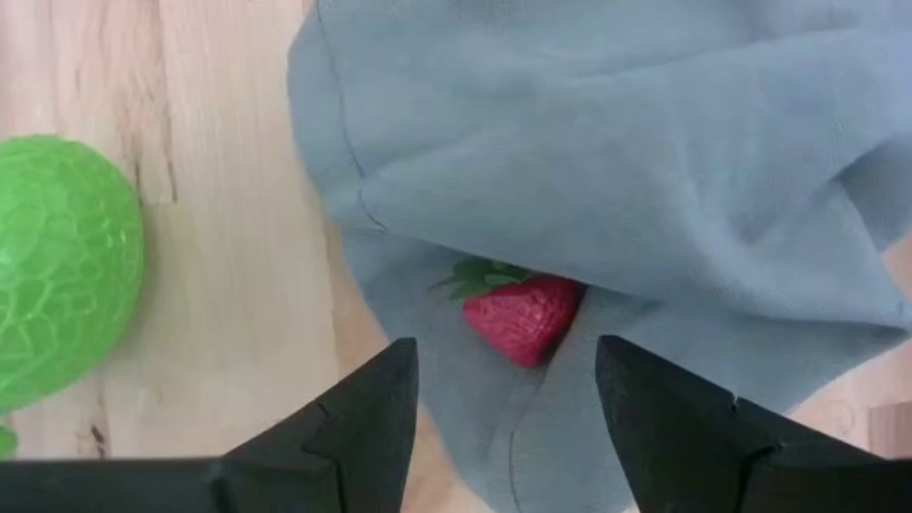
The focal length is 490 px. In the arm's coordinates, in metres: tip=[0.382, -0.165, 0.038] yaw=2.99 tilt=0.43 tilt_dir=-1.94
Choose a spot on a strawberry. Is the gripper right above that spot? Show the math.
Strawberry: pixel (524, 315)
Spot straight below the gripper: (494, 346)
Gap right in the picture ≈ 0.007 m
Gap up in the picture ≈ 0.009 m
Picture right, in the arm's axes = (cos(yaw), sin(yaw)) = (cos(2.99), sin(2.99)) = (-0.989, 0.151)
Picture up, in the arm's axes = (-sin(yaw), cos(yaw)) = (-0.151, -0.989)
Move = gap right × picture right + gap up × picture up = 0.007 × (-0.989, 0.151) + 0.009 × (-0.151, -0.989) = (-0.008, -0.008) m
Goal = tip + move = (0.382, -0.165) + (-0.008, -0.008) = (0.374, -0.173) m
Distance to move = √((-0.008)² + (-0.008)²) = 0.011 m
Lined up (within 0.02 m)? 0.011 < 0.02, so yes
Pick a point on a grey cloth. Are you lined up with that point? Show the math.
Grey cloth: pixel (611, 164)
Spot straight below the gripper: (494, 346)
Gap right in the picture ≈ 0.019 m
Gap up in the picture ≈ 0.040 m
Picture right, in the arm's axes = (cos(yaw), sin(yaw)) = (cos(2.99), sin(2.99)) = (-0.989, 0.151)
Picture up, in the arm's axes = (-sin(yaw), cos(yaw)) = (-0.151, -0.989)
Move = gap right × picture right + gap up × picture up = 0.019 × (-0.989, 0.151) + 0.040 × (-0.151, -0.989) = (-0.025, -0.037) m
Goal = tip + move = (0.382, -0.165) + (-0.025, -0.037) = (0.357, -0.202) m
Distance to move = √((-0.025)² + (-0.037)²) = 0.045 m
Lined up (within 0.02 m)? 0.045 ≥ 0.02, so no
